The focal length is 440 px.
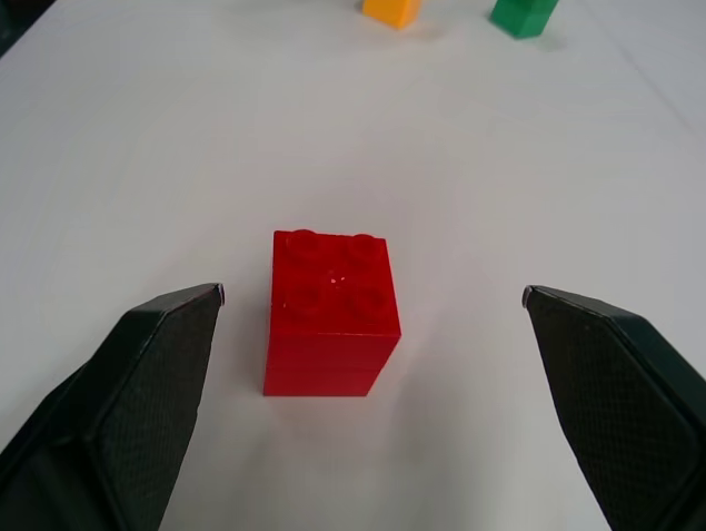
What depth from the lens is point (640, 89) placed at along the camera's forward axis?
308mm

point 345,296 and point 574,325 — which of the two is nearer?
point 574,325

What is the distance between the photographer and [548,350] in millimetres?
91

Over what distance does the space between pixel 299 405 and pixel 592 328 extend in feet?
0.27

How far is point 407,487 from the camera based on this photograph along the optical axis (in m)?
0.12

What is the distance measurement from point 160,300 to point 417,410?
0.08m

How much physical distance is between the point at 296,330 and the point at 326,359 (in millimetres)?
15

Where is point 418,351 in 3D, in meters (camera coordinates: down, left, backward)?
(0.027, -0.021, -0.140)

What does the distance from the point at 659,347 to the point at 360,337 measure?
0.194ft

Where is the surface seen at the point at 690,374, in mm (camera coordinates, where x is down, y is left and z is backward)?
(16, -48, -62)

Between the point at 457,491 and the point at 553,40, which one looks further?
the point at 553,40

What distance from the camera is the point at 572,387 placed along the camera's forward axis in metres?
0.08

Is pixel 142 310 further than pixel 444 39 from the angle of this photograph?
No

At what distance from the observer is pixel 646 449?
62mm

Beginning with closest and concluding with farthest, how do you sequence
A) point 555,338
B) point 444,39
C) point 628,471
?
1. point 628,471
2. point 555,338
3. point 444,39

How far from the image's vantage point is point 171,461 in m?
0.07

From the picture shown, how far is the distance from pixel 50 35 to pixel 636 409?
0.27 meters

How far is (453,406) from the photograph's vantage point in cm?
13.2

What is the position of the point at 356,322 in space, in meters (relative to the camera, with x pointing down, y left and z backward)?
(0.014, -0.001, -0.105)

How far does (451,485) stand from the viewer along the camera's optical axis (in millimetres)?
119

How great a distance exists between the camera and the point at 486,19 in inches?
12.80

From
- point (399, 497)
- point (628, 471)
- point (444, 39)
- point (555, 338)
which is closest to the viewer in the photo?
point (628, 471)

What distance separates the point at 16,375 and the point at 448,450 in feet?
0.40
